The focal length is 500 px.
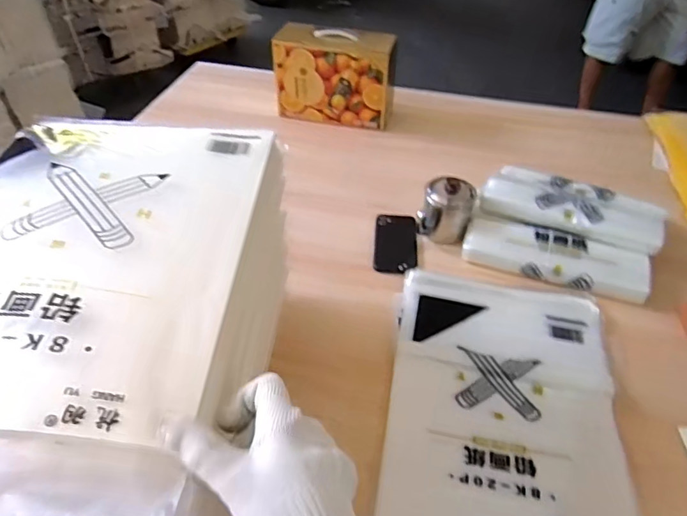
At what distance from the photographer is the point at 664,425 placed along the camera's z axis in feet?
2.22

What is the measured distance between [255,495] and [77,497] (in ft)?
0.34

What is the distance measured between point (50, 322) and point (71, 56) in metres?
2.47

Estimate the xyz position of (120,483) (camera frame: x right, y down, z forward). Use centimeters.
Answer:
(-13.4, 13.5, 30.2)

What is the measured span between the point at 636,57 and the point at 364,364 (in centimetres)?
213.9

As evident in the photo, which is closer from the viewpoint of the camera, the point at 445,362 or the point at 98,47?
the point at 445,362

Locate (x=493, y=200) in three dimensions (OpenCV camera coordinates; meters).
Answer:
(0.260, -0.099, 0.873)

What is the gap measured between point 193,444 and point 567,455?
1.653 feet

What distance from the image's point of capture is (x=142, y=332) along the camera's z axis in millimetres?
361

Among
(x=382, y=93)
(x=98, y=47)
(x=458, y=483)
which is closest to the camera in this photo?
(x=458, y=483)

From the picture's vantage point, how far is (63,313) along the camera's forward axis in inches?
14.18

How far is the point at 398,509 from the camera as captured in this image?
584 mm

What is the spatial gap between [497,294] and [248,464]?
0.59 m

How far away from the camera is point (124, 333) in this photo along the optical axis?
35.8cm

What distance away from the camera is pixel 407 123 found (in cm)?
123.3

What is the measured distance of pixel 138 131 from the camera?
1.814 ft

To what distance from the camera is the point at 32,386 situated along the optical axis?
0.32 metres

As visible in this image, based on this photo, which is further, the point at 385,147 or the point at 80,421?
the point at 385,147

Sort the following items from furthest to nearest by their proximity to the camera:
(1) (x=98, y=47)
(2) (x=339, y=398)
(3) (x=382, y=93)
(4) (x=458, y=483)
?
(1) (x=98, y=47) → (3) (x=382, y=93) → (2) (x=339, y=398) → (4) (x=458, y=483)

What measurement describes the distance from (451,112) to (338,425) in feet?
2.86

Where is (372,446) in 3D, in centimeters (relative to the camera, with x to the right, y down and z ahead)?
(3.7, 23.9, 63.8)

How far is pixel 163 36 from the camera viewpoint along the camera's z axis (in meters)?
2.58

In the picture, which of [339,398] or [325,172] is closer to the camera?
[339,398]
